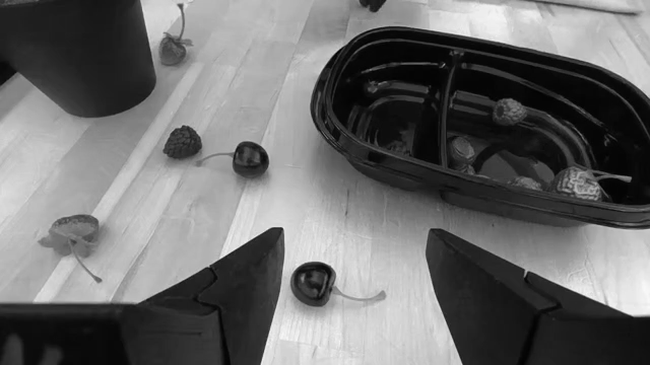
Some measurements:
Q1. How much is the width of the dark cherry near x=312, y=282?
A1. I'd estimate 0.9 in.

